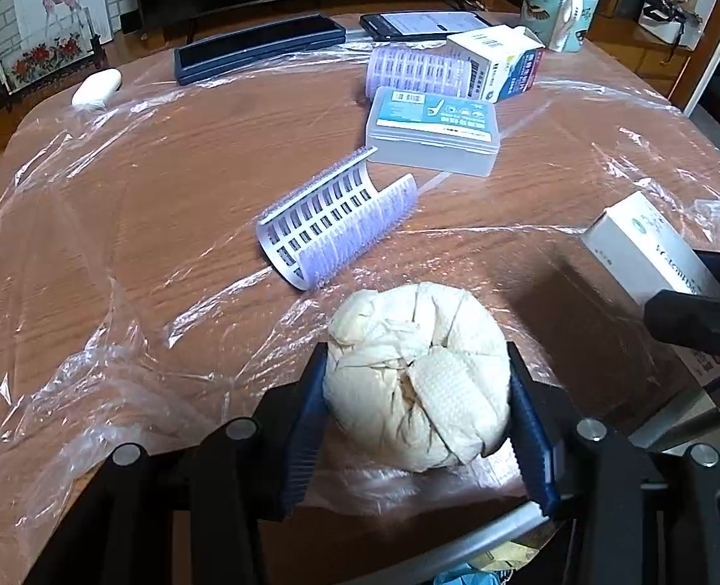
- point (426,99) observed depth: 232 mm
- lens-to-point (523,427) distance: 84 mm
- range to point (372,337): 107 mm
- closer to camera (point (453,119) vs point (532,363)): Point (532,363)
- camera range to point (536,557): 347 mm
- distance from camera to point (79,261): 195 mm
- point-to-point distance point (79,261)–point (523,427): 238 mm
